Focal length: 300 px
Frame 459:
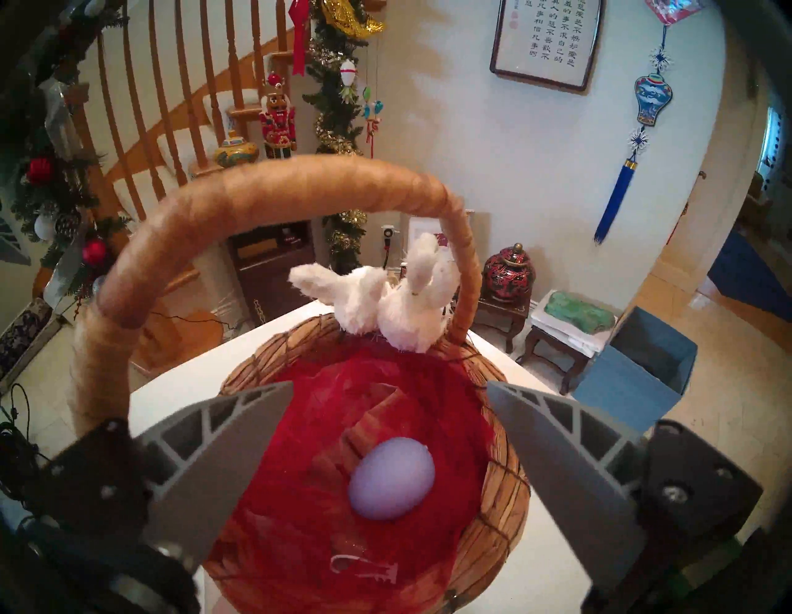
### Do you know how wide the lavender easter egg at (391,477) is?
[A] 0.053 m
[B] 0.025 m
A

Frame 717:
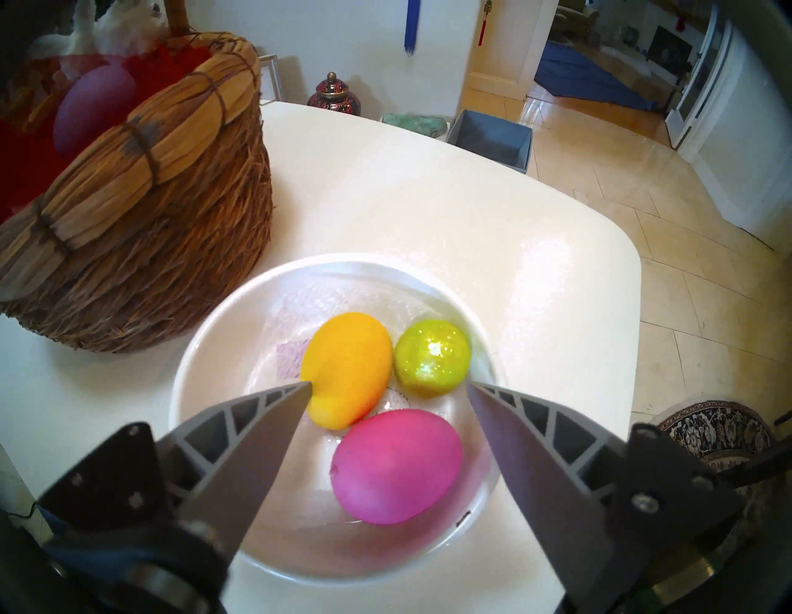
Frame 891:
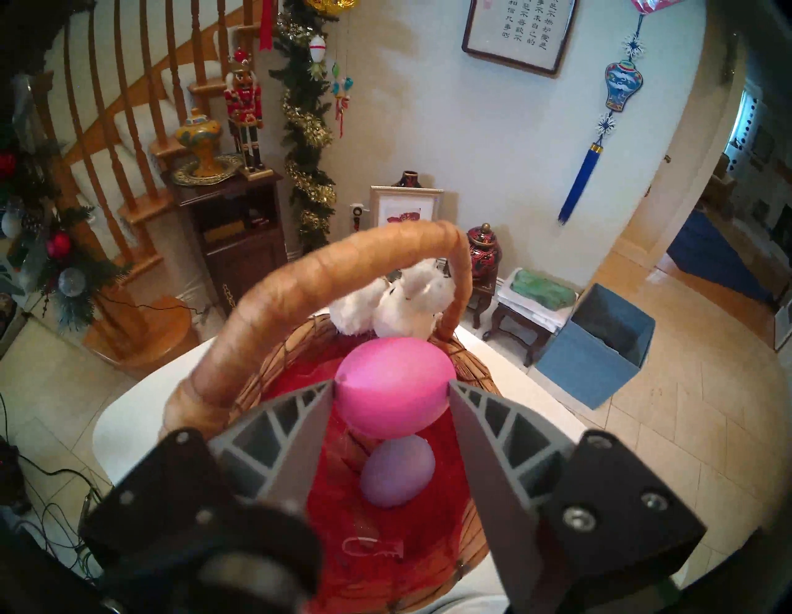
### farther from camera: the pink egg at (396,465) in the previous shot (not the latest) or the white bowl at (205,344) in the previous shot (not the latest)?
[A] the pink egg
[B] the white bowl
B

